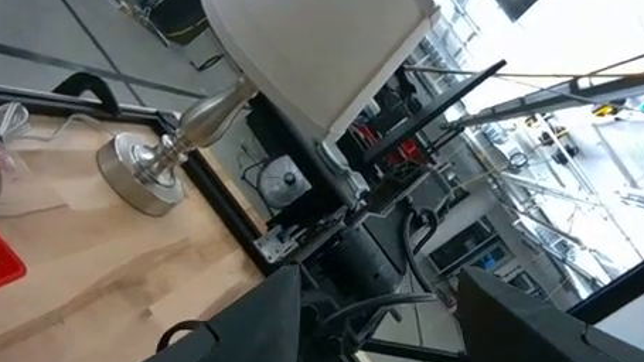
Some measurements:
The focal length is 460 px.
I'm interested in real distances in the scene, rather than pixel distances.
Give an estimate of the distance between the point at (183, 207) and the point at (387, 34).
Answer:
About 45.0 cm, straight-line.
Okay, the point at (534, 135) versus the point at (300, 31): which one's closer to the camera?
Answer:
The point at (300, 31) is in front.
What depth would a depth sensor at the camera report for the point at (296, 122)?
Answer:
About 57.7 cm from the camera.
The point at (534, 135) is how far from the point at (296, 122)?
Answer:
About 473.4 cm, straight-line.
Quick one: the point at (500, 159) nearer the lens than the point at (387, 34)? (Y/N)
Answer:
N
